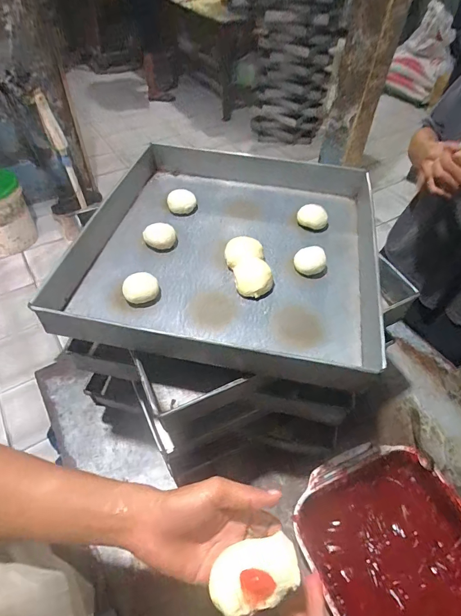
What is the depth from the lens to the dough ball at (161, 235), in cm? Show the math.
Edges: (142, 237), (177, 237)
Actual size across the view ≈ 5.9 cm
Apparent size = 177 - 142 = 35 px
Focal length ≈ 360 px
Depth = focal length · actual size / apparent size = 360 · 5.9 / 35 = 60.7 cm
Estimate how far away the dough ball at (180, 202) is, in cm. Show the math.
Edges: (166, 202), (197, 202)
Actual size across the view ≈ 5.8 cm
Apparent size = 197 - 166 = 31 px
Depth = focal length · actual size / apparent size = 360 · 5.8 / 31 = 67.4 cm
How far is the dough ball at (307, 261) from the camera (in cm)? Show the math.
Edges: (293, 261), (326, 261)
Actual size across the view ≈ 5.5 cm
Apparent size = 326 - 293 = 33 px
Depth = focal length · actual size / apparent size = 360 · 5.5 / 33 = 60.0 cm
